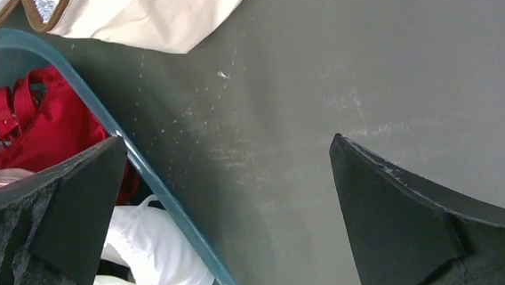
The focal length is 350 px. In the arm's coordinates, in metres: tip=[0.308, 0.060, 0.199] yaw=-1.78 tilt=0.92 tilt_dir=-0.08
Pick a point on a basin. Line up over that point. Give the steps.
Basin: pixel (110, 118)
Where the gripper would land: (262, 125)
Error right in the picture ≈ -0.111 m
Error up in the picture ≈ 0.007 m
Picture right, in the arm's axes = (cos(yaw), sin(yaw)) = (cos(-1.78), sin(-1.78)) = (-0.208, -0.978)
Picture up, in the arm's axes = (-sin(yaw), cos(yaw)) = (0.978, -0.208)
Move = error right × picture right + error up × picture up = -0.111 × (-0.208, -0.978) + 0.007 × (0.978, -0.208) = (0.030, 0.107) m
New position = tip + move = (0.308, 0.060) + (0.030, 0.107) = (0.338, 0.167) m
Distance to move = √(0.030² + 0.107²) = 0.111 m
Lined up to begin with (within 0.02 m)? 0.111 ≥ 0.02, so no
